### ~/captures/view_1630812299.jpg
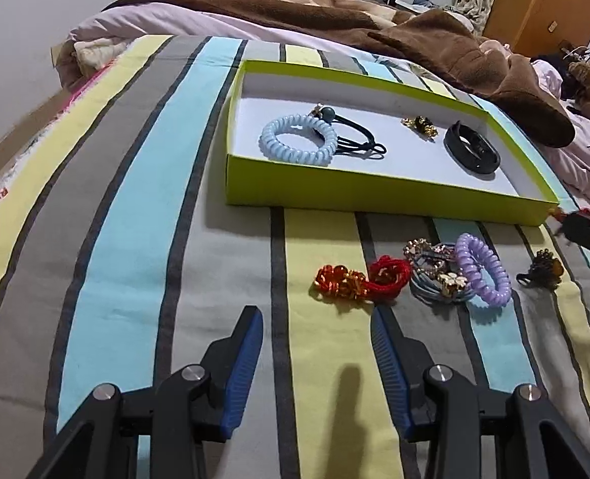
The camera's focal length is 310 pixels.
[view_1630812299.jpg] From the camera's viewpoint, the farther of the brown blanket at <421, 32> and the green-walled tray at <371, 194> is the brown blanket.
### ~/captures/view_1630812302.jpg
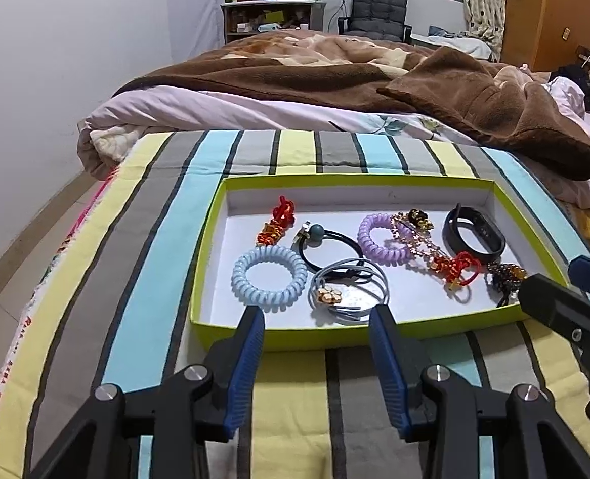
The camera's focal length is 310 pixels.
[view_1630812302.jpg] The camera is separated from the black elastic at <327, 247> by 25.4 centimeters.
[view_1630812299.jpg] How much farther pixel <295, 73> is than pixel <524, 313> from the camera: 9.2 centimeters.
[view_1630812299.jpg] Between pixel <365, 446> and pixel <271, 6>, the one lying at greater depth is pixel <271, 6>.
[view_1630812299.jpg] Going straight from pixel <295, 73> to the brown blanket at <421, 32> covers 63.1 centimeters.
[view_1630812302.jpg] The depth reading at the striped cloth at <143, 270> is 23.6 centimeters.
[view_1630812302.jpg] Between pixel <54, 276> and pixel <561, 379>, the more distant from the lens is pixel <54, 276>.
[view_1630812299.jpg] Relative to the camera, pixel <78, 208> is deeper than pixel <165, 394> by 8.5 centimeters.
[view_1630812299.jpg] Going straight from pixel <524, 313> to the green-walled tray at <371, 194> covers 13.5 centimeters.
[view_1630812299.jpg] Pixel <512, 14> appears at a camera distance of 129.9 centimeters.
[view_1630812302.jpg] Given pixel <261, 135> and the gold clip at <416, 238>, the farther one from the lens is pixel <261, 135>.
